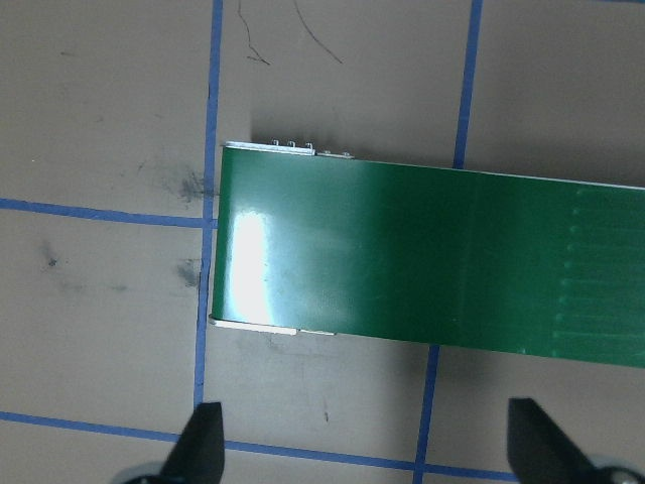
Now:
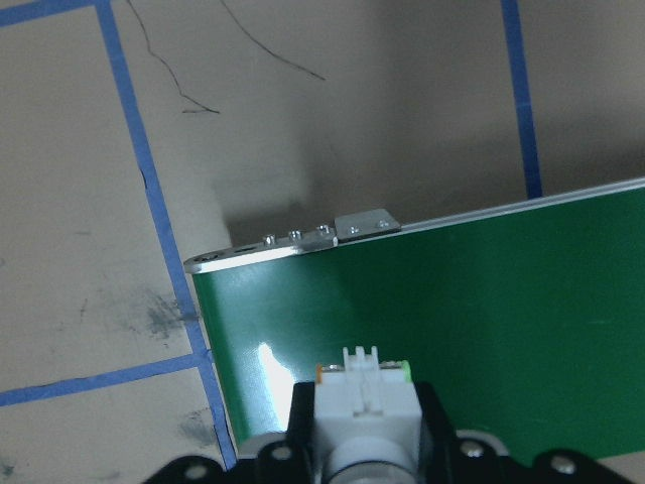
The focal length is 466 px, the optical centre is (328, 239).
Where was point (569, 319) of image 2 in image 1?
[442, 245]
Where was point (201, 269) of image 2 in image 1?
[230, 145]
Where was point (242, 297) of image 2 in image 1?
[248, 171]
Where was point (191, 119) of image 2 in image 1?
[251, 63]
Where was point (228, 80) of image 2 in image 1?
[281, 46]
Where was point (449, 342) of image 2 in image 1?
[365, 237]
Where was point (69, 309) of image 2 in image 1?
[132, 163]
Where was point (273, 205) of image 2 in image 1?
[285, 134]
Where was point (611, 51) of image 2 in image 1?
[529, 100]
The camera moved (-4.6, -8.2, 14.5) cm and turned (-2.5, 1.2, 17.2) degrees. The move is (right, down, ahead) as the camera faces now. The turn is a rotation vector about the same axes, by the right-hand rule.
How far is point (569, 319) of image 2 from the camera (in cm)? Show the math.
Same point in image 1: (442, 245)
Lens distortion: small
With the camera's turn undone = (442, 245) rotated by (2.5, -1.2, -17.2) degrees = (426, 193)
Parallax in x = 426 − 569 = -143 px
Pixels from centre = 426 − 328 = 98 px
Depth = (focal length × move right − pixels from centre × move ahead) ÷ parallax = (466 × (-4.6) − 98 × 14.5) ÷ (-143) = (-2143.6 − 1421) ÷ (-143) = -3564.6 ÷ (-143) = 24.9 cm
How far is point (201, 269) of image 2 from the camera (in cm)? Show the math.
Same point in image 1: (230, 145)
Lens distortion: small
With the camera's turn undone = (230, 145) rotated by (2.5, -1.2, -17.2) degrees = (192, 159)
Parallax in y = 159 − 269 = -110 px
Pixels from centre = 159 − 239 = -80 px
Depth = (focal length × move down − pixels from centre × move ahead) ÷ parallax = (466 × (-8.2) − (-80) × 14.5) ÷ (-110) = (-3821.2 − (-1160)) ÷ (-110) = -2661.2 ÷ (-110) = 24.2 cm
